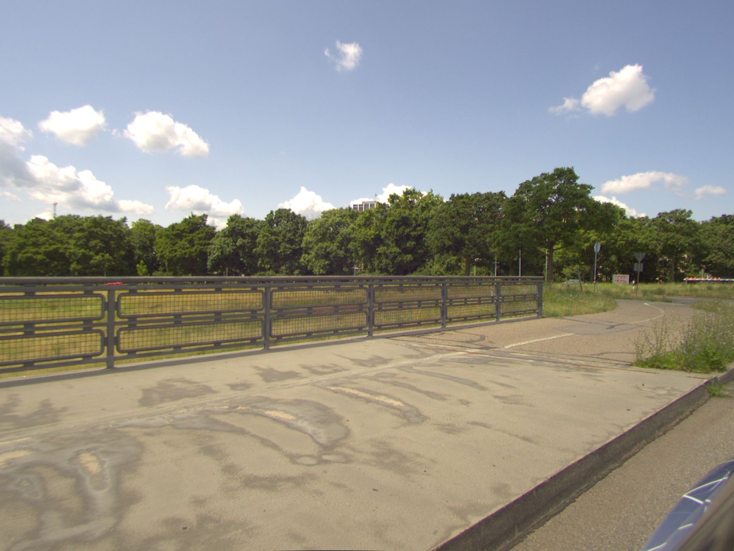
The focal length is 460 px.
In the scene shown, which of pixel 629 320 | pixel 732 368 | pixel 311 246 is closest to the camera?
pixel 732 368

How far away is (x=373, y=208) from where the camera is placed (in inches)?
2305

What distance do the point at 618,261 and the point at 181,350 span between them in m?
79.0

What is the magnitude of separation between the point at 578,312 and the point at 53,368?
25671 mm

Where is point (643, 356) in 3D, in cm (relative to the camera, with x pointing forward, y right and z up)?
(688, 394, -111)

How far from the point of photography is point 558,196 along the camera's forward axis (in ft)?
123

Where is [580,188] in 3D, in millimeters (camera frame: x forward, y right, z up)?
(37163, 16651, 6620)

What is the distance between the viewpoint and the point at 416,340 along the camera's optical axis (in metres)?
7.86

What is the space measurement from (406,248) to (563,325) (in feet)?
149

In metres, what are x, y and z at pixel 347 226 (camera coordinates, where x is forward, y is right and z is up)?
(65.57, -2.87, 6.76)

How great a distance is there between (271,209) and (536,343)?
71636 millimetres

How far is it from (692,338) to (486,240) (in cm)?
4327

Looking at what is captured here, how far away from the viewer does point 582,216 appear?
135ft

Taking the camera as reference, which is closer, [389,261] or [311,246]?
[389,261]

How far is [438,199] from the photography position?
5975cm

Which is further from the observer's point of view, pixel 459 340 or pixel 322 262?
pixel 322 262

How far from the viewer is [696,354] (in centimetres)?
671

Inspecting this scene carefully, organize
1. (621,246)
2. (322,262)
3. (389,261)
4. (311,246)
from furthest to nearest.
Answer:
(621,246) > (311,246) > (322,262) > (389,261)

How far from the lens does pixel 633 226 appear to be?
7143cm

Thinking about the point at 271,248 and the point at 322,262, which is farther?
the point at 271,248

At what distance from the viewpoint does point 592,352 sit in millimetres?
7537

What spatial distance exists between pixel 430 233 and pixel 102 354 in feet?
115

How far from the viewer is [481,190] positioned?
49300 mm
